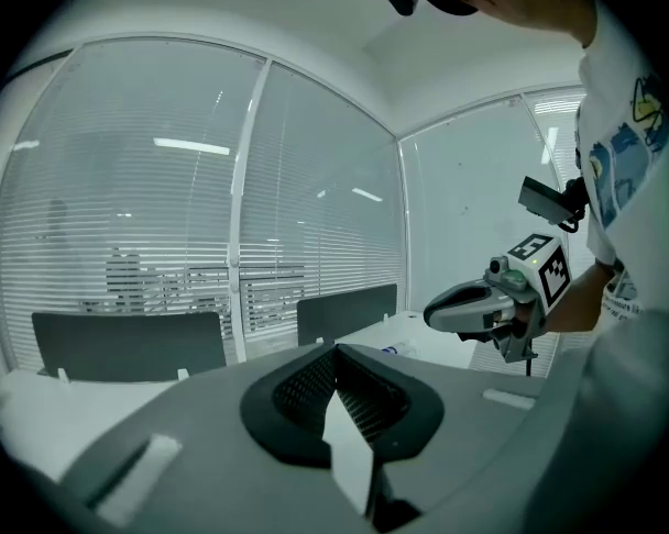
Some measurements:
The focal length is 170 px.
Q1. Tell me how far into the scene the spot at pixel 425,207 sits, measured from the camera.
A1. 1.197 m

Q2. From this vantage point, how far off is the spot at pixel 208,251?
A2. 0.509 m

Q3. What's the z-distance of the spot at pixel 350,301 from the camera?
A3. 0.873 m

